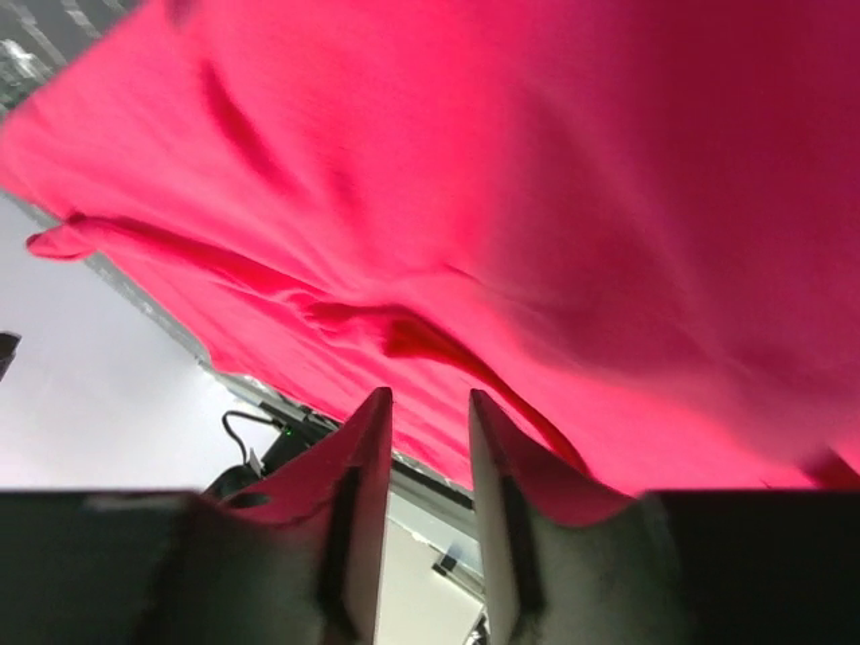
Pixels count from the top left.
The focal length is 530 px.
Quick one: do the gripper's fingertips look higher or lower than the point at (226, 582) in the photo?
higher
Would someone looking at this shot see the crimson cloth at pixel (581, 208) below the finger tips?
no
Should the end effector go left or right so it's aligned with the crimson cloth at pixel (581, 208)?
right
